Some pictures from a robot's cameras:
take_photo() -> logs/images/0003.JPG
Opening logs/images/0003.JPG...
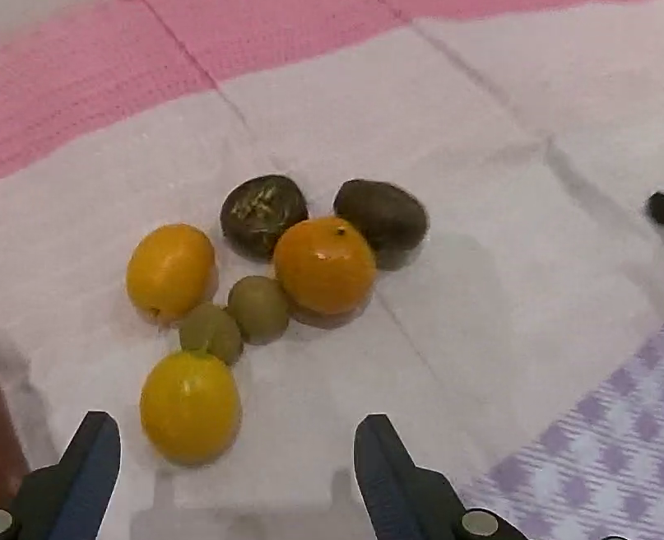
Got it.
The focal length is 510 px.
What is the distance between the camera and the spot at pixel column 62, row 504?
7.2 cm.
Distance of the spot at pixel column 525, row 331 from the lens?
22.2 cm.
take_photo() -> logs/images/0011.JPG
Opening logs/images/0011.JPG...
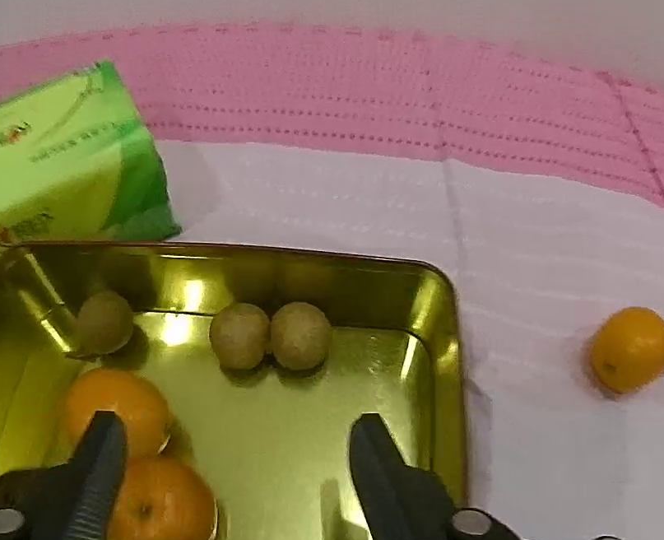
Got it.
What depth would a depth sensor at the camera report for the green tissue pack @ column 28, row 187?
18.0 cm.
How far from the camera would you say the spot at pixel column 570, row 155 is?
29.0 cm.
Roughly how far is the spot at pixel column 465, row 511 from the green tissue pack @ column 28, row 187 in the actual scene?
19.5 cm.
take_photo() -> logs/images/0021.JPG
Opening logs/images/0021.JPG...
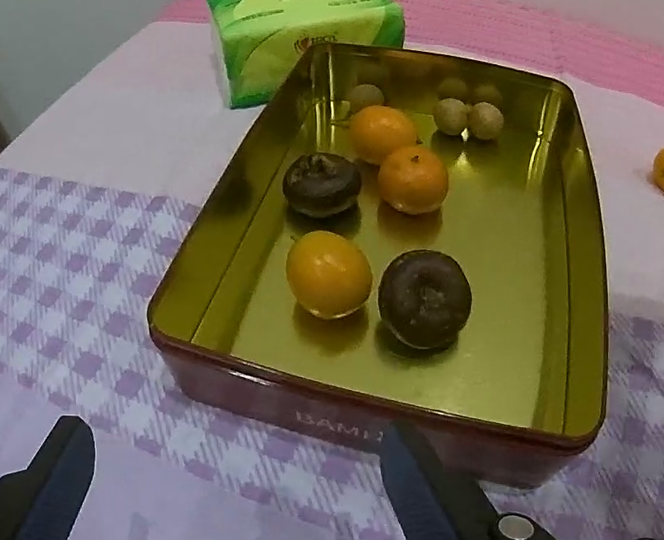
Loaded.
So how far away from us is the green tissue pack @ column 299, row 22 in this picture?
31.9 cm.
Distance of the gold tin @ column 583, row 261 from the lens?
22.5 cm.
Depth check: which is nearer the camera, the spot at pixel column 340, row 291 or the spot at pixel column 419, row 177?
The spot at pixel column 340, row 291.
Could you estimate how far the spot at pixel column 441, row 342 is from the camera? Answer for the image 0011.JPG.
17.6 cm.
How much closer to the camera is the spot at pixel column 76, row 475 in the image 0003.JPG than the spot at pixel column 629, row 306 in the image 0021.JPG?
15.6 cm.
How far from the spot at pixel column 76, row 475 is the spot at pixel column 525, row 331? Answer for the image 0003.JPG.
19.7 cm.
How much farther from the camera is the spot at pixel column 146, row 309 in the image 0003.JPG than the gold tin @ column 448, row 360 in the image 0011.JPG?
2.8 cm.
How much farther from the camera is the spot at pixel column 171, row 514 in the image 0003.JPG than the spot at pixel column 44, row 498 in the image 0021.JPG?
9.5 cm.
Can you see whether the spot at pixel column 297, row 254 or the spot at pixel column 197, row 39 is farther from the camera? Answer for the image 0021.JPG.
The spot at pixel column 197, row 39.
